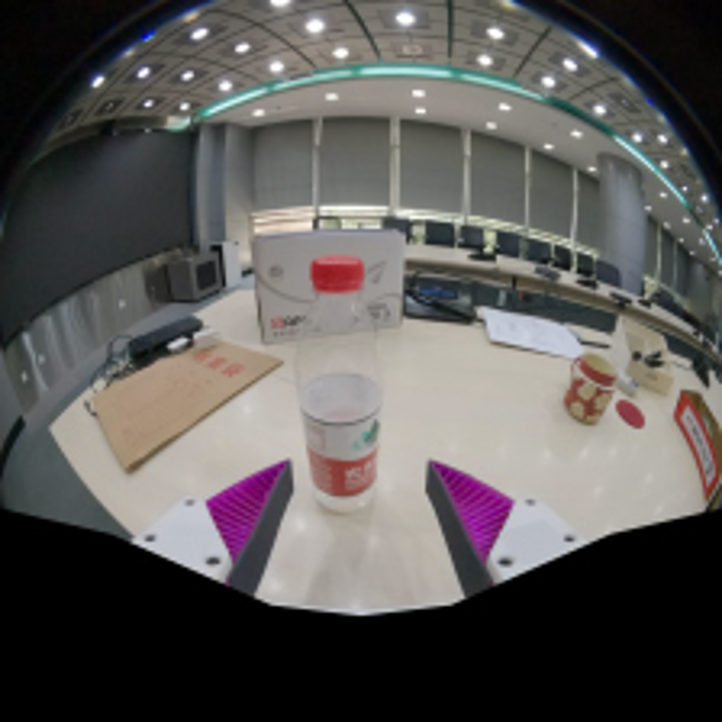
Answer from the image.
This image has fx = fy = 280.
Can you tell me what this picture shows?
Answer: A gripper with purple-ribbed fingers faces a red-capped clear plastic bottle on a pale table, with a white box, a brown envelope and a patterned red container nearby in a large room with rows of monitors.
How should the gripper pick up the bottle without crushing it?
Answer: Gently, around its middle
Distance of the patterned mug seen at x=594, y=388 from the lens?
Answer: 0.317 meters.
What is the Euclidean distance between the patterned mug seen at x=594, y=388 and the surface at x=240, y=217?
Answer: 5.148 meters.
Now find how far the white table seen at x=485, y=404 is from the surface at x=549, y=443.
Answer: 0.122 meters.
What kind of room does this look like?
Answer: A conference or meeting room
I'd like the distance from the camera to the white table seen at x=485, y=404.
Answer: 0.401 meters.
